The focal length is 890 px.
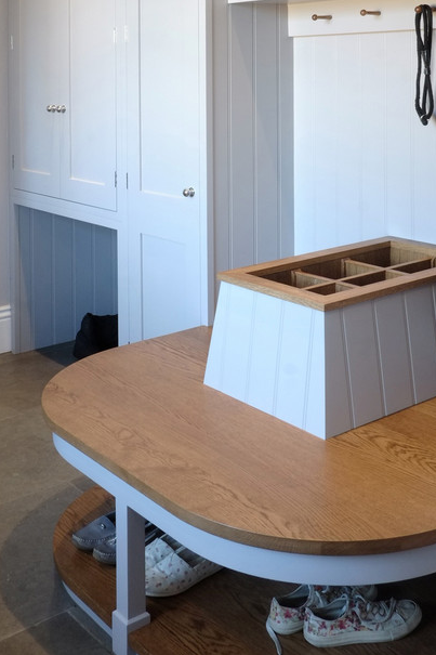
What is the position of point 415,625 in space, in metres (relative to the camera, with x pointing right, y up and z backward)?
(0.43, -0.65, -2.00)

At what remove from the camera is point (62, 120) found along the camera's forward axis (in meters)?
3.57

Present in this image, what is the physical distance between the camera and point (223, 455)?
6.15 feet

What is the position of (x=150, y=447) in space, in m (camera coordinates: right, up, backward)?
(-0.14, -0.25, -1.92)

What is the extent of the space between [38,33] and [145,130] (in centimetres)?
91

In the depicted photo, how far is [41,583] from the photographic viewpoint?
92.6 inches

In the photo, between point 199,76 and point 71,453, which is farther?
point 199,76

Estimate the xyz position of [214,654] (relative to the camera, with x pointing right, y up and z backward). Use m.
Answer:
(-0.01, -0.68, -1.93)

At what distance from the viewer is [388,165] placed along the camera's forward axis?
267cm

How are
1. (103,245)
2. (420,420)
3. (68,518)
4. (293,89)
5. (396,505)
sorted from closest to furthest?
(396,505)
(420,420)
(68,518)
(293,89)
(103,245)

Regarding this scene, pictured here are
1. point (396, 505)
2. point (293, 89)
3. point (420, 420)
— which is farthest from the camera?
point (293, 89)

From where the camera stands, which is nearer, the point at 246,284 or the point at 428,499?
the point at 428,499

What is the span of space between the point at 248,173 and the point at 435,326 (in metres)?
1.02

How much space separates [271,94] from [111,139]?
2.28 ft

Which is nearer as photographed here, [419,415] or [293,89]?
[419,415]

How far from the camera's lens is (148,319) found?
3248mm

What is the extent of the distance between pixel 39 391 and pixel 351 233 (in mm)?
1534

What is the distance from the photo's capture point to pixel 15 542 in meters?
2.54

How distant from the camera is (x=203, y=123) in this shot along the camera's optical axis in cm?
281

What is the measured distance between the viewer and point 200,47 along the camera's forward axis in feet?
9.10

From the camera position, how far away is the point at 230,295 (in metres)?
2.16

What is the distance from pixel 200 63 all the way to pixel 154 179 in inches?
18.8

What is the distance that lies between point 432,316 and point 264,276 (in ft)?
1.42
